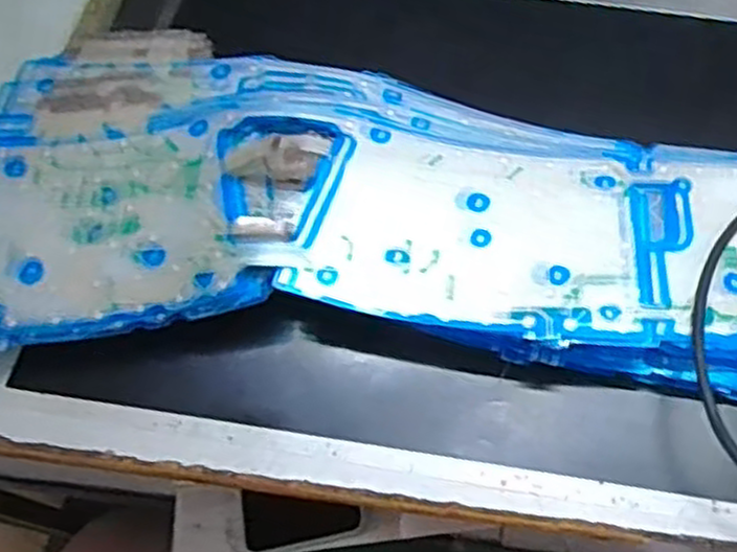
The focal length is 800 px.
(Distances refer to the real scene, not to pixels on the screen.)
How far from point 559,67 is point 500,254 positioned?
15.6cm

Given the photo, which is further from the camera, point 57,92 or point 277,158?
point 57,92

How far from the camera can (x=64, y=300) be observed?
1.266 feet

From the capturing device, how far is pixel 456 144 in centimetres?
39.9

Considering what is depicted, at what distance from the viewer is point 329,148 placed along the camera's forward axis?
40.1 cm

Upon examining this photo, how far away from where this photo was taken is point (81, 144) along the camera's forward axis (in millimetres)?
430

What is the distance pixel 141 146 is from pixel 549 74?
0.226m

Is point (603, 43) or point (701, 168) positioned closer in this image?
point (701, 168)

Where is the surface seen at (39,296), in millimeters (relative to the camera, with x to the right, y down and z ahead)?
(-141, 9, 389)

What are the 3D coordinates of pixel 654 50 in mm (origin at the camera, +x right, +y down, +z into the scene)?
(166, -131, 440)

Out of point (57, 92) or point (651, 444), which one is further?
point (57, 92)

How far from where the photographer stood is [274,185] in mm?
397

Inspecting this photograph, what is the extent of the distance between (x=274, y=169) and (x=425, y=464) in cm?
15.4

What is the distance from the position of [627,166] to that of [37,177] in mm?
287

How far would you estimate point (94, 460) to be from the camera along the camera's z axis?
0.375 meters

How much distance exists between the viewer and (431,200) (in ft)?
1.264

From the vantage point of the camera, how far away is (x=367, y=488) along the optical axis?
35.6 centimetres

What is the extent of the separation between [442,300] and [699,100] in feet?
0.671

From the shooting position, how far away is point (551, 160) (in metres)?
0.389

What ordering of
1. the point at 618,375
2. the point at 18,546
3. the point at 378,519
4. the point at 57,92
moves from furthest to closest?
the point at 18,546 → the point at 378,519 → the point at 57,92 → the point at 618,375

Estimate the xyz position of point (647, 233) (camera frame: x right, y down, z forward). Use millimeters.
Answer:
(133, -20, 361)

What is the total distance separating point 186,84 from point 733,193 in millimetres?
283

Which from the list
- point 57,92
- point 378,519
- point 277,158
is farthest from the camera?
point 378,519
